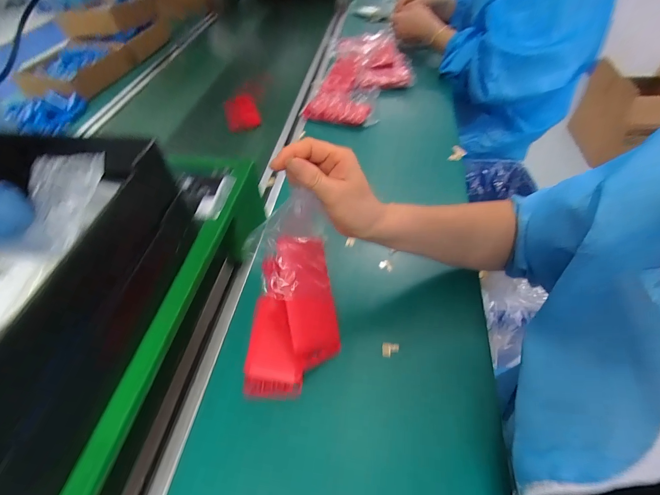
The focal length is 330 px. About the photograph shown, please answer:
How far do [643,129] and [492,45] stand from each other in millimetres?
1294

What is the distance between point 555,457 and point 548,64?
2.491 ft

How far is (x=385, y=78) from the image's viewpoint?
0.748 metres

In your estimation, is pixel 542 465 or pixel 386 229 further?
pixel 386 229

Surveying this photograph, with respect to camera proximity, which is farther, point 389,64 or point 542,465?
point 389,64

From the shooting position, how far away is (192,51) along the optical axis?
0.980m

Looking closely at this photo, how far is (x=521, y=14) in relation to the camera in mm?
661

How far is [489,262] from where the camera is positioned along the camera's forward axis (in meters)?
0.395

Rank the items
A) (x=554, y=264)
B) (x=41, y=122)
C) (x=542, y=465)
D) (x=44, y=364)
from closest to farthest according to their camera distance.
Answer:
1. (x=542, y=465)
2. (x=44, y=364)
3. (x=554, y=264)
4. (x=41, y=122)

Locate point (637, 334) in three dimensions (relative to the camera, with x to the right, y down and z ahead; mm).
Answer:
(195, 56, 216)

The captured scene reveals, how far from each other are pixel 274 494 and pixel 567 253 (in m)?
0.517

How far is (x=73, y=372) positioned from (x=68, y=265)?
0.091 metres

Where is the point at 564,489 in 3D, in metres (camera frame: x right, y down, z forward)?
(0.133, 0.138, 0.188)

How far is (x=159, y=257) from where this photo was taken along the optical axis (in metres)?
0.303

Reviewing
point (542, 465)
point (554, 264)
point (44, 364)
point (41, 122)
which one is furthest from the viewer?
point (41, 122)

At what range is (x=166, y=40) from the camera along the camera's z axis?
3.076 feet

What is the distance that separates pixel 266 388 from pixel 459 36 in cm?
80.7

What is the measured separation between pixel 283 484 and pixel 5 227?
19.57 inches

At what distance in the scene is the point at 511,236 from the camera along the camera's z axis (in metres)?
0.375

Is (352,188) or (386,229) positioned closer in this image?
(352,188)

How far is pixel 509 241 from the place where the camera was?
37.7 cm

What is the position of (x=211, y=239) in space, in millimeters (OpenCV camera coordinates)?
(-129, -8, 355)

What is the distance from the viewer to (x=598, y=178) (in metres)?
0.308
